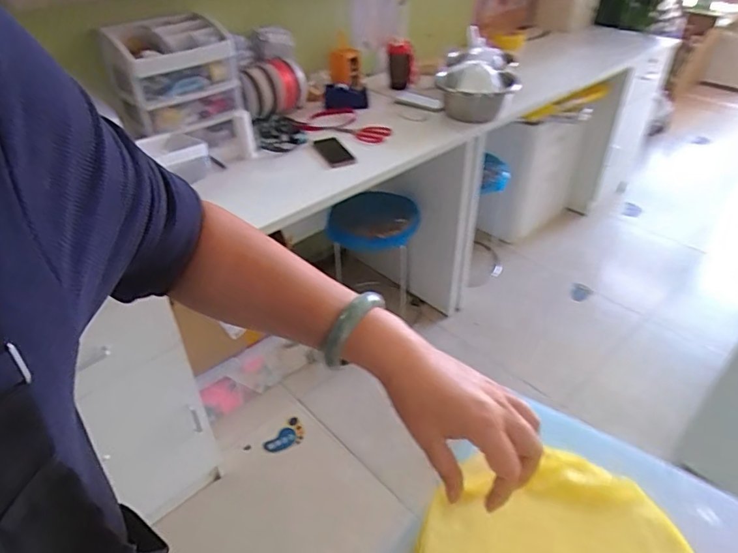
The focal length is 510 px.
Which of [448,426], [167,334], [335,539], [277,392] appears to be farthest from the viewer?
[277,392]

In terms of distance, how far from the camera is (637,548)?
39.8cm

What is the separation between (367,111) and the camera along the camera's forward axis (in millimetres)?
1686

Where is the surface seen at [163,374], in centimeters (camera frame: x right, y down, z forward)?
(-47.2, 22.6, 118.2)

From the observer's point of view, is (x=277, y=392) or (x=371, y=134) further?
(x=277, y=392)

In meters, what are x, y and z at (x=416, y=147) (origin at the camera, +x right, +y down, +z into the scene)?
(0.137, -0.370, 1.470)

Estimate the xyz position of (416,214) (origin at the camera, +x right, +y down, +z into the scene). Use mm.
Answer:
(163, -212, 1751)

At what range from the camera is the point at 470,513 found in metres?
0.426

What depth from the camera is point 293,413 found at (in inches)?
67.15

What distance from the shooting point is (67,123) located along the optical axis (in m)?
0.233

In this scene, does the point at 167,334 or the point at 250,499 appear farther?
the point at 250,499

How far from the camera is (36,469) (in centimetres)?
19.5

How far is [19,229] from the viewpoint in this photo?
0.202 metres

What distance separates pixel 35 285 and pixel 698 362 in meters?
2.128

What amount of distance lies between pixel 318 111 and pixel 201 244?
139.3 cm

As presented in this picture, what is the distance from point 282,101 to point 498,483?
1441 mm

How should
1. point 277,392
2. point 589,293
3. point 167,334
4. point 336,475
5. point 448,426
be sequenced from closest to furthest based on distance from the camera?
point 448,426, point 167,334, point 336,475, point 277,392, point 589,293

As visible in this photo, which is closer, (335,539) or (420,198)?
(335,539)

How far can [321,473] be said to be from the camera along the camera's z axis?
1.533 m

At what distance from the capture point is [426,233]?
75.09 inches

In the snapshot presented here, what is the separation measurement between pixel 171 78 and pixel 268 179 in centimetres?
35.7

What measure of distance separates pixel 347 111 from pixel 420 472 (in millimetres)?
1145

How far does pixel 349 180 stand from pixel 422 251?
658mm
